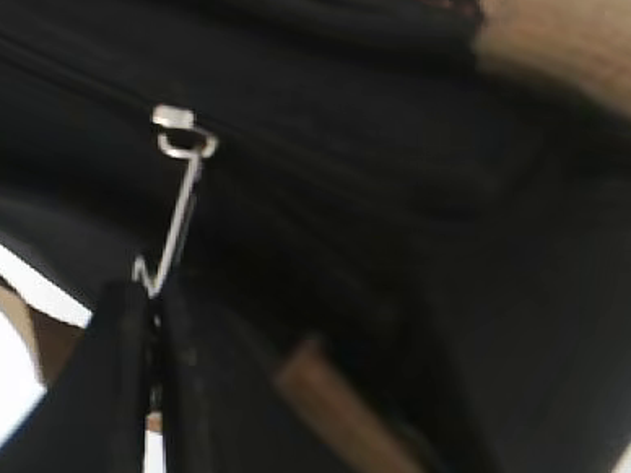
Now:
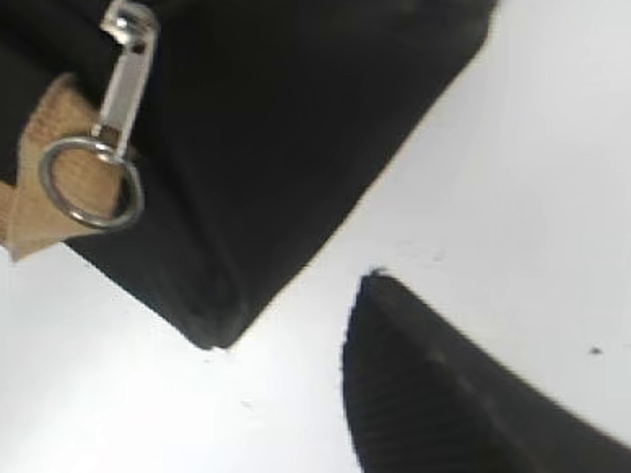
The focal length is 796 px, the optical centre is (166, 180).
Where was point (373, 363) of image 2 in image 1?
on the gripper
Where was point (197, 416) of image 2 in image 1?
out of view
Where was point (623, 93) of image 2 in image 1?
out of view
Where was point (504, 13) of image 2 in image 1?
out of view
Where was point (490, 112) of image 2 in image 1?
out of view
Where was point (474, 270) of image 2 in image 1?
out of view
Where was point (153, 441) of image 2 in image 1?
out of view
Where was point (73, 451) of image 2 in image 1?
out of view
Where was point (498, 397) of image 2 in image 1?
on the gripper
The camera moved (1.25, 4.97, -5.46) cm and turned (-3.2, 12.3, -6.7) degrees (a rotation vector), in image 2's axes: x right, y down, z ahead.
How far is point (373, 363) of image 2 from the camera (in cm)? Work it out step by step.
In image 1: it moves with the camera, so can't triangulate
Depth by eye ≈ 10.7 cm
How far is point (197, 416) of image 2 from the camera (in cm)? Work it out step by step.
In image 1: out of view, so can't triangulate
Depth by eye ≈ 35.2 cm
